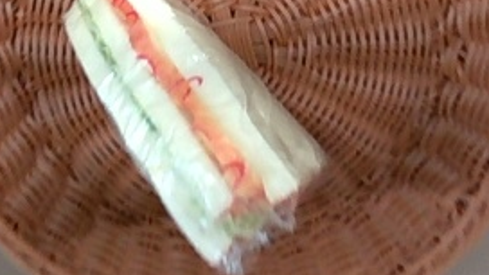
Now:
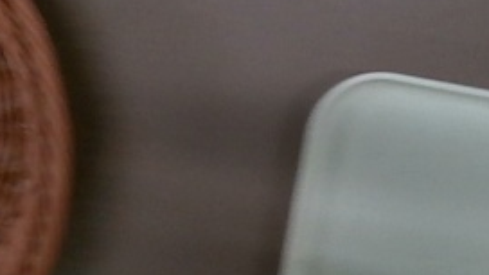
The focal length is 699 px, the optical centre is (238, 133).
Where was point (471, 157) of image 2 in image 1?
out of view
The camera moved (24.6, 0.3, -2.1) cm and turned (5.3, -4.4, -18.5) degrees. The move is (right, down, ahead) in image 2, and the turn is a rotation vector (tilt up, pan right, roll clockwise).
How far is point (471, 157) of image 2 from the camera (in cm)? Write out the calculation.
Same point in image 1: out of view, so can't triangulate
Depth ≈ 33.6 cm
